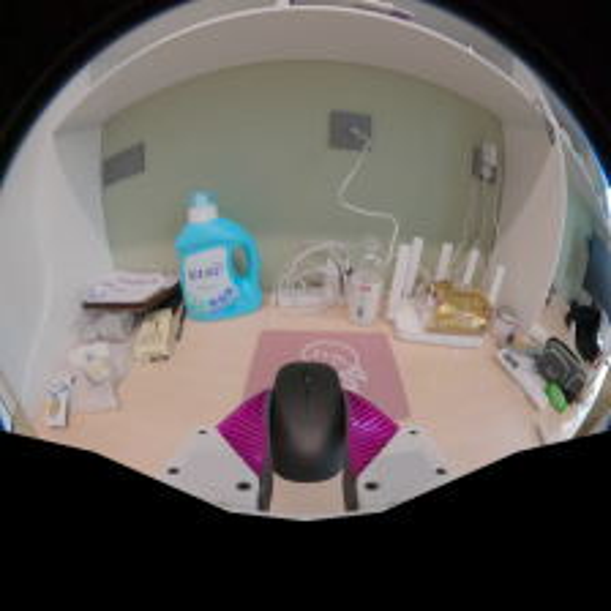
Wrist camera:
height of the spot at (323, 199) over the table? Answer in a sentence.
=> Measured up from the table, the spot at (323, 199) is at 24.1 centimetres.
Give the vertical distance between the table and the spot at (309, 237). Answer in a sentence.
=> Measured up from the table, the spot at (309, 237) is at 14.9 centimetres.
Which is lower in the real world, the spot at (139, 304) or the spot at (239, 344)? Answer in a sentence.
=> The one that's lower is the spot at (239, 344).
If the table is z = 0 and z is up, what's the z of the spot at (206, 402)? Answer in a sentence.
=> The spot at (206, 402) is 0.0 centimetres above the table.
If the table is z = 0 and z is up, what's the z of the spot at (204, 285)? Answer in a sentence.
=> Measured up from the table, the spot at (204, 285) is at 9.3 centimetres.
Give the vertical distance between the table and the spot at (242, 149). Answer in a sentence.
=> The spot at (242, 149) is 36.4 centimetres above the table.
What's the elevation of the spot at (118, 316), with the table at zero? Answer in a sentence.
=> The spot at (118, 316) is 5.9 centimetres above the table.
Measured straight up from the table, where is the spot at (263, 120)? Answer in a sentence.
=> Relative to the table, the height of the spot at (263, 120) is 43.2 centimetres.
